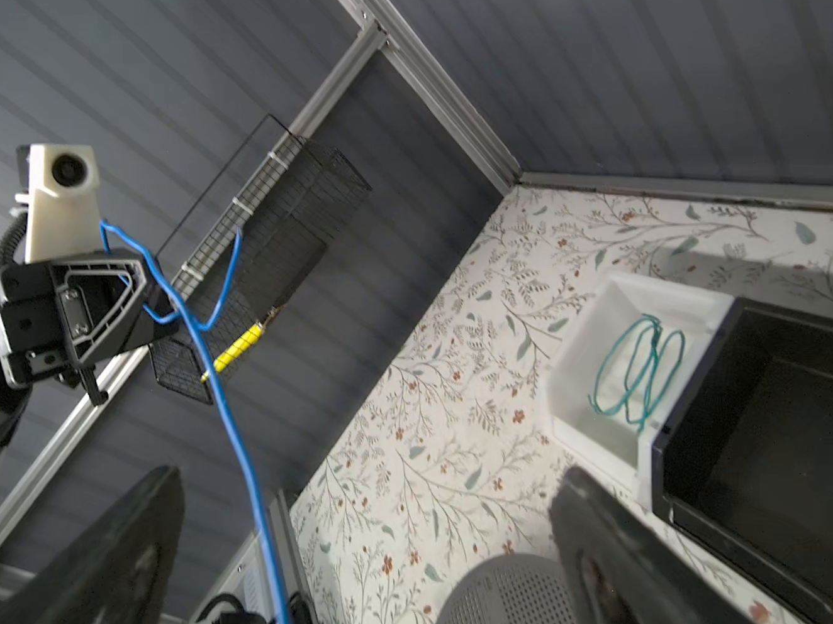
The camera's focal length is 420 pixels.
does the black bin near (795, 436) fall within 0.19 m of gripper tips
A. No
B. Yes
A.
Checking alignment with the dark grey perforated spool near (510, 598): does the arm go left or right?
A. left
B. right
B.
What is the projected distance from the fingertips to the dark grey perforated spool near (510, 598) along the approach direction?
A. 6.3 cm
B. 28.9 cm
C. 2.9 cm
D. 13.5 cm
D.
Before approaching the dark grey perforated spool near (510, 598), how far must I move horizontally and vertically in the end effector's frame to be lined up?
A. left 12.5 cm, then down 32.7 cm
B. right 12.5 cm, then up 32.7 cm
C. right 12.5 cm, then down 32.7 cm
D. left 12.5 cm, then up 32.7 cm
C.
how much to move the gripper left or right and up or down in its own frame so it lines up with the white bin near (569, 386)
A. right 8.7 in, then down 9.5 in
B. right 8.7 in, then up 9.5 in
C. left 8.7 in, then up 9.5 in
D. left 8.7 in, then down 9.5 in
A.
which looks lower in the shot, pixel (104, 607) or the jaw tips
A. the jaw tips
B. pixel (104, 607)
B.
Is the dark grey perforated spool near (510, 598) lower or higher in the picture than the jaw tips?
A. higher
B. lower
B.
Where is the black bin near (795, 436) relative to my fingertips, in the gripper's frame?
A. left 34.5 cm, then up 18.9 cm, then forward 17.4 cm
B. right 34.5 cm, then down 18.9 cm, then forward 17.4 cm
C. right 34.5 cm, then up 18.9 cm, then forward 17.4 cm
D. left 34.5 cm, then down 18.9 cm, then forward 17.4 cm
B.
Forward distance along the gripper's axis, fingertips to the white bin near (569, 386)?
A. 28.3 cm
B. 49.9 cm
A.
